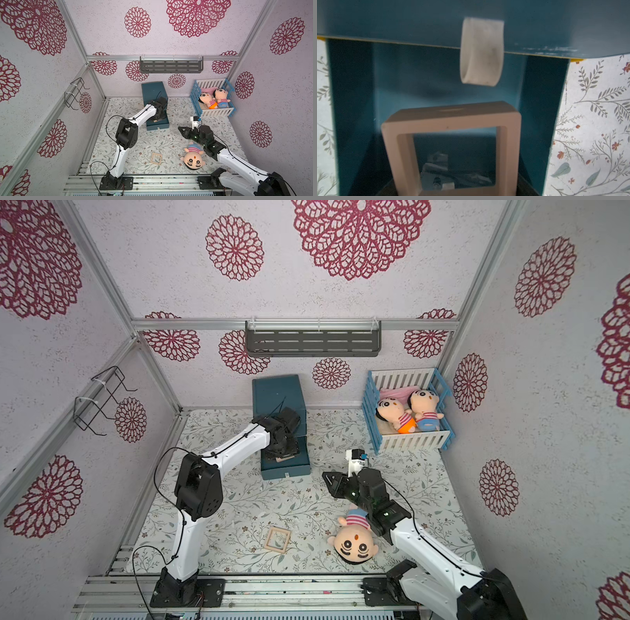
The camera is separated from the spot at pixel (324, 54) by 5.0in.
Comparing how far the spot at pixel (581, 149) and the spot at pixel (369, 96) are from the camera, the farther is the spot at pixel (581, 149).
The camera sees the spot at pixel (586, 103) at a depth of 7.7in.
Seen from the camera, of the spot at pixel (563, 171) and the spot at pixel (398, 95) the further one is the spot at pixel (563, 171).
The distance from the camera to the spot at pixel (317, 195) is 5.4in.
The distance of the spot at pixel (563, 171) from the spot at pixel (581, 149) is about 1.5in.
